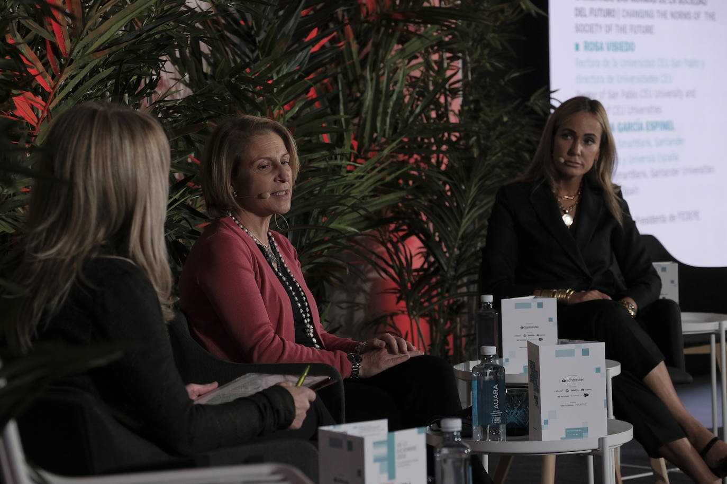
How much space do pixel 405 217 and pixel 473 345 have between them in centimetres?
122

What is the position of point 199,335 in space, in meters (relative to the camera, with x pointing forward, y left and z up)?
(4.73, 0.43, -0.25)

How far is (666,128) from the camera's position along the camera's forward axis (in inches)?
468

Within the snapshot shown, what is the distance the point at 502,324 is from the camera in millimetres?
5187

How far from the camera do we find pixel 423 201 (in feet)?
29.9

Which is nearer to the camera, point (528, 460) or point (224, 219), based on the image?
point (224, 219)

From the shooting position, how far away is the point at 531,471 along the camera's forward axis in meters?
7.64

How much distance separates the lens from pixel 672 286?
25.1 feet

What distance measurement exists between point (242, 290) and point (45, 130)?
26.1 inches

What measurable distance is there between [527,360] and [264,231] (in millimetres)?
864

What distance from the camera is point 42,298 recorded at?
286 cm

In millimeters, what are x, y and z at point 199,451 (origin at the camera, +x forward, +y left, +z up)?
(3033, 279, -357)

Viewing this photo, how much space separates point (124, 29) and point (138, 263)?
7.75 feet

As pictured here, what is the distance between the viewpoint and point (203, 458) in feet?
8.78

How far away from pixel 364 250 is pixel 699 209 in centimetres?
333

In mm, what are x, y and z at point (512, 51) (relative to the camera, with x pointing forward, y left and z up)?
(9937, -830, 1063)

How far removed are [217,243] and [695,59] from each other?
26.3ft

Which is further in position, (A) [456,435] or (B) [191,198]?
(B) [191,198]

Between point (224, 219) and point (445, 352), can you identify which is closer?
point (224, 219)

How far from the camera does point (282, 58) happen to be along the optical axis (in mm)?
5941

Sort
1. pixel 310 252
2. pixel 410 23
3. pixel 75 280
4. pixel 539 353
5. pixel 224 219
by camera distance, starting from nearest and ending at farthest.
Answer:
pixel 75 280 → pixel 539 353 → pixel 224 219 → pixel 310 252 → pixel 410 23

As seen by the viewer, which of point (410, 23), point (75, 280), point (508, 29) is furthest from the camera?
point (508, 29)

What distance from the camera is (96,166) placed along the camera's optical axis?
2.92 m
